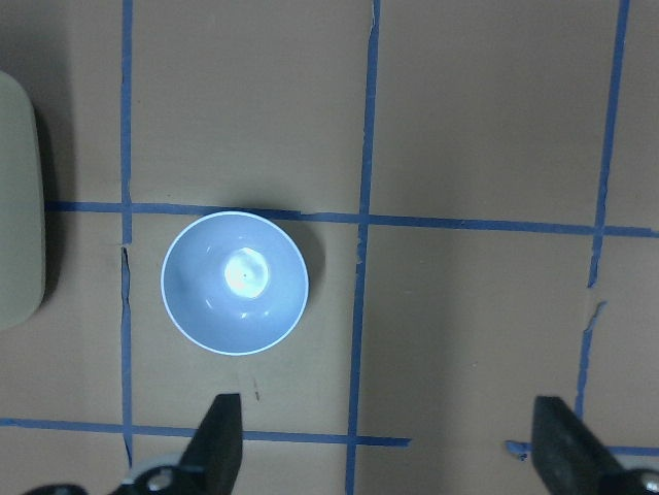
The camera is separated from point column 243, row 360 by 51.1 cm.
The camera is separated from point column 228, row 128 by 48.3 cm.
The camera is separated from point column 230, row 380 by 51.3 cm.
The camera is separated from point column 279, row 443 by 51.9 cm.
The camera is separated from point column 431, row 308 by 50.1 cm.
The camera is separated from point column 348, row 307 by 50.3 cm.
